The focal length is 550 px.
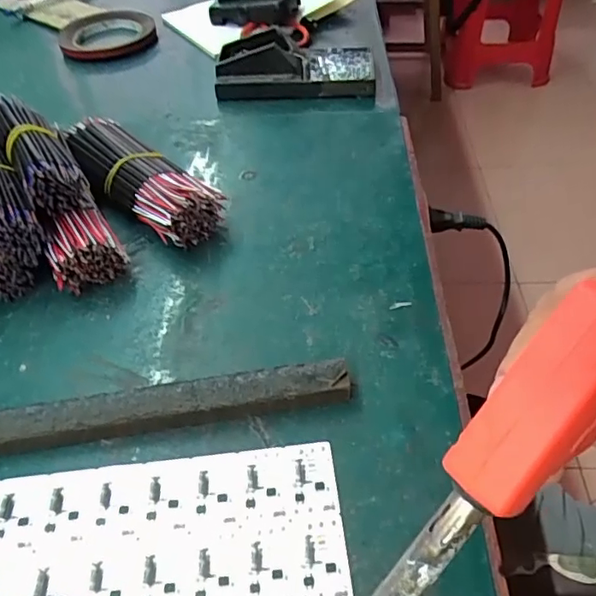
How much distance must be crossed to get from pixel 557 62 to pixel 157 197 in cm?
230.9

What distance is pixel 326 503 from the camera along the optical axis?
280 mm

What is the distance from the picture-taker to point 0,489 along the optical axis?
0.294 meters

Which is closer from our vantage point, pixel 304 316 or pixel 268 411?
pixel 268 411

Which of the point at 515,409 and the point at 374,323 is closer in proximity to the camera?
the point at 515,409

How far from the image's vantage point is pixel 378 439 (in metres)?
0.301

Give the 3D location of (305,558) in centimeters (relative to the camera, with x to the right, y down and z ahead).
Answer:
(0.4, 12.6, 26.3)

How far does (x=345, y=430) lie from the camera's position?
0.308 metres

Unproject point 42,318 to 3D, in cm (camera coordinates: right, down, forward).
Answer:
(-17.9, 1.4, 38.3)

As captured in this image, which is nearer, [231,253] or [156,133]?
[231,253]

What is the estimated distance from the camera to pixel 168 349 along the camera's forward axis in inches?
13.99

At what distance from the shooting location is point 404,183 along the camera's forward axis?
0.454 m

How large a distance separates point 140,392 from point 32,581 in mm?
105

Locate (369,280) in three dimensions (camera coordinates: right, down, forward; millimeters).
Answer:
(50, -12, 382)

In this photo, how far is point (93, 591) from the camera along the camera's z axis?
258 millimetres

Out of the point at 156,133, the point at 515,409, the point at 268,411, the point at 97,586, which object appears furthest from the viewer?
the point at 156,133

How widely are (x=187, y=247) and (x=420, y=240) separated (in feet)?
0.572

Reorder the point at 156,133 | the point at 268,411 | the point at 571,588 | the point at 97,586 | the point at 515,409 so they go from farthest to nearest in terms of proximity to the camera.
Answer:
1. the point at 156,133
2. the point at 571,588
3. the point at 268,411
4. the point at 97,586
5. the point at 515,409

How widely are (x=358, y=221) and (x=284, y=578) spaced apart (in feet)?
0.850

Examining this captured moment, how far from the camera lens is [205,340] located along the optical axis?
1.175ft

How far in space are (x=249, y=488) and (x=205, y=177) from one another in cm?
28.9

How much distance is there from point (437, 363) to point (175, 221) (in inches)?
8.19

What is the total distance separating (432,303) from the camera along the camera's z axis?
1.199ft
